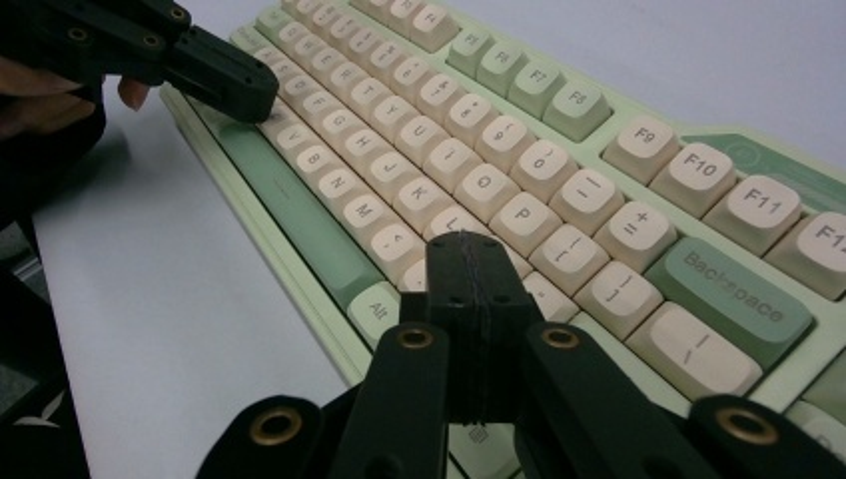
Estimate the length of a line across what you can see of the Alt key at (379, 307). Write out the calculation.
Actual size: about 1.7 cm
Endpoints: (357, 330), (395, 292)
Size in the image = sqrt((395 - 357)^2 + (330 - 292)^2) = 54 px
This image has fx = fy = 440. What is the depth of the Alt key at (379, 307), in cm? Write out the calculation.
Distance from the camera = focal length * actual size / size in the image = 440 * 1.7 / 54 = 13.9 cm
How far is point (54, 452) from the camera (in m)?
0.26
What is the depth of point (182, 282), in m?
0.20
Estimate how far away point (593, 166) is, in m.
0.15
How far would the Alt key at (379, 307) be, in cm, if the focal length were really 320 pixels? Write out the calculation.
Distance from the camera = focal length * actual size / size in the image = 320 * 1.7 / 54 = 10.1 cm
